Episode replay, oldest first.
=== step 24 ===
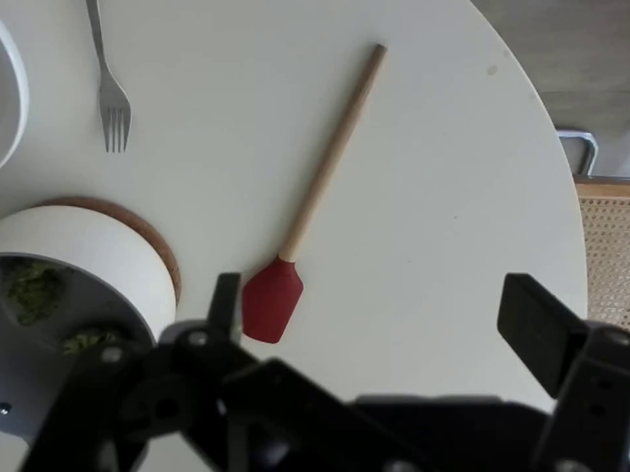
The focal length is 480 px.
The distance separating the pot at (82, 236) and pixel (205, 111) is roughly 151 millimeters.
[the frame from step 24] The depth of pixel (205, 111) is 423 millimeters.
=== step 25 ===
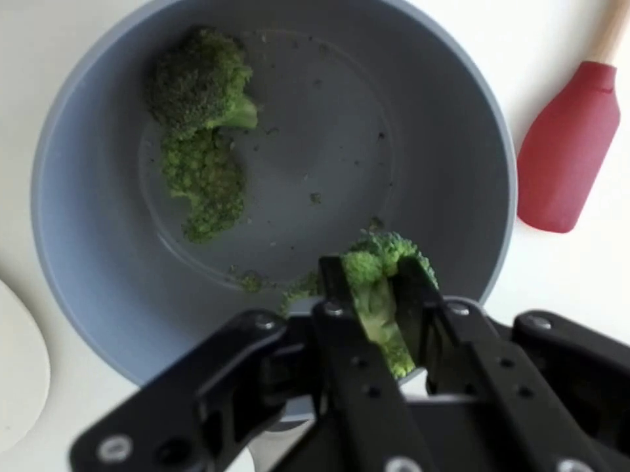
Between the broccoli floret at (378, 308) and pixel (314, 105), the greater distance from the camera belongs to pixel (314, 105).
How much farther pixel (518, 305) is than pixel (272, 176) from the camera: 78 millimeters.
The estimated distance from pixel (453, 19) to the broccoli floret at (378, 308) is 208 millimeters.
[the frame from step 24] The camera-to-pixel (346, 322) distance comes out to 547 millimeters.
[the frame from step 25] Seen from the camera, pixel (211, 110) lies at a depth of 225 millimeters.
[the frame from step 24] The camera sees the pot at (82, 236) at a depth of 375 millimeters.
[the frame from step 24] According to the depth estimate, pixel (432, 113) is 445 millimeters from the camera.
